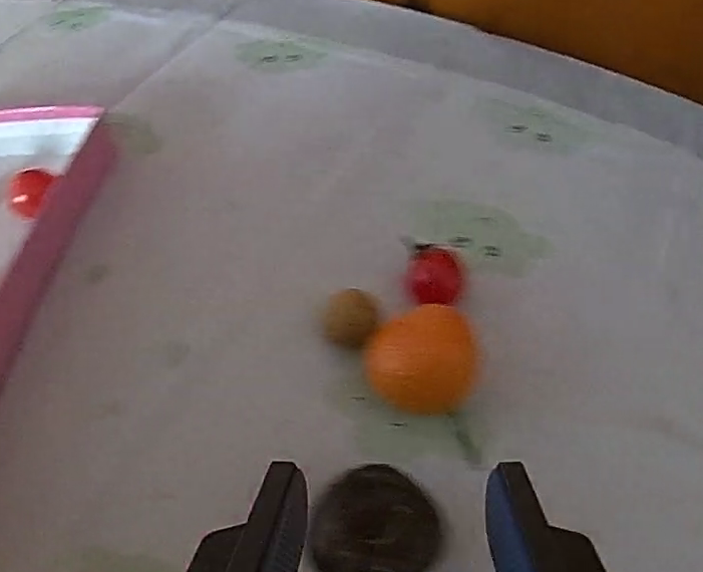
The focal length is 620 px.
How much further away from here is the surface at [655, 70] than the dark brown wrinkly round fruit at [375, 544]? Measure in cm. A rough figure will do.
20

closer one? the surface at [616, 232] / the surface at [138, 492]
surface at [138, 492]

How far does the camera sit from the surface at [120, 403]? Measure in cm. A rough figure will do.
23

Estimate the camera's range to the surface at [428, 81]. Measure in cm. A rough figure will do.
36

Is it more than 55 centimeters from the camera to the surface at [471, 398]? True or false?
false

